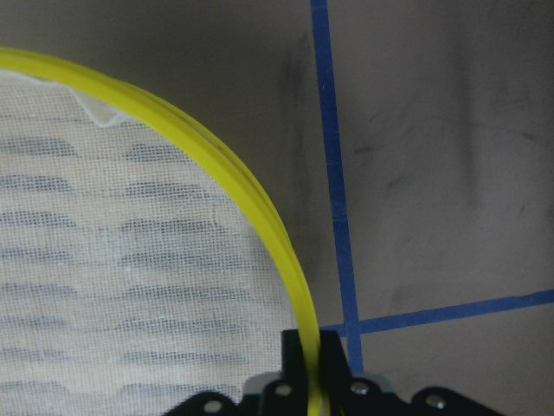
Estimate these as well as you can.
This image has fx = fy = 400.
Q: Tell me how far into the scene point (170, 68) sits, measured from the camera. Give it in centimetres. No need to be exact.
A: 23 cm
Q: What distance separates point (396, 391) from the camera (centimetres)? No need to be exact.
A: 28 cm
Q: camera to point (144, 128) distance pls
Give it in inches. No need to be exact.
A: 6 in
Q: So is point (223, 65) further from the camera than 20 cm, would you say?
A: yes
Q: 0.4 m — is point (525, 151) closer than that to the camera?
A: yes
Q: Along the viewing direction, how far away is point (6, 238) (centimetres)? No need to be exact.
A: 16 cm
